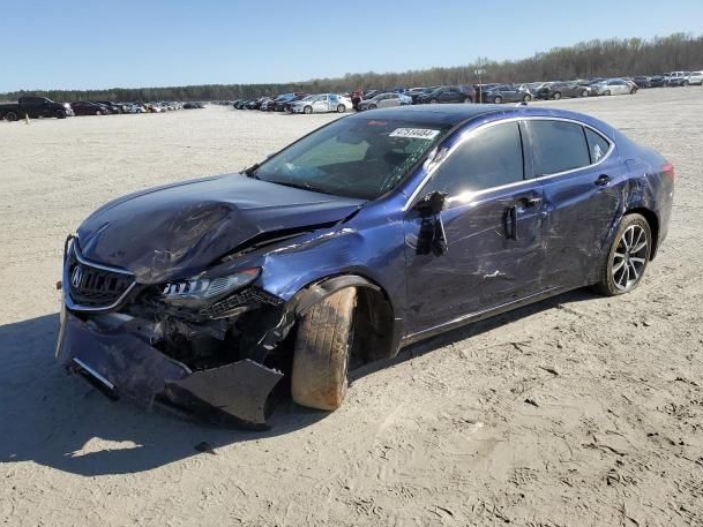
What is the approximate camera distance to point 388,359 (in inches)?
163

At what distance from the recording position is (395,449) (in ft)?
10.5

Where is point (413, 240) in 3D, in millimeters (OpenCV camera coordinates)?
(379, -140, 3721)

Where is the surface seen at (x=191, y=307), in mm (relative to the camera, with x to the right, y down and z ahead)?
(-810, 221, 3079)

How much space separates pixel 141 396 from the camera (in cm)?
300

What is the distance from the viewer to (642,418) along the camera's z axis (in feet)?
11.4

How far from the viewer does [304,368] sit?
10.7 ft

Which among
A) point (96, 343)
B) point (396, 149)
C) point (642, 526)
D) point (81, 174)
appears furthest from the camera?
point (81, 174)

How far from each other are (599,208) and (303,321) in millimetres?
2887

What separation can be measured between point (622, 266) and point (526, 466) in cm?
292

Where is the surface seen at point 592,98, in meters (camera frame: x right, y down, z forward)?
(20.63, -14.12, 52.45)

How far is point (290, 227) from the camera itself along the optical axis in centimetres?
337

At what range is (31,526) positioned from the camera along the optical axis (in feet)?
8.73

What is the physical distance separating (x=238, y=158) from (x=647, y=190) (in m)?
11.2

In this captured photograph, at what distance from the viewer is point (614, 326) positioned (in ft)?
15.5

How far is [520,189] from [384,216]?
4.00ft

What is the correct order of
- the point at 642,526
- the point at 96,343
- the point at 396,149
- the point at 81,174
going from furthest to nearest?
the point at 81,174 → the point at 396,149 → the point at 96,343 → the point at 642,526

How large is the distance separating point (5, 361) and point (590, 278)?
14.6 feet

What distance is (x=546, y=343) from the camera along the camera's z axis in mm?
4457

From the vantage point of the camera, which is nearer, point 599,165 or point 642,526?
point 642,526

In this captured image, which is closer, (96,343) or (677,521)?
(677,521)

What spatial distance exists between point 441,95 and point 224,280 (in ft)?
165

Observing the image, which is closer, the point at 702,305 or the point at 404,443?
the point at 404,443
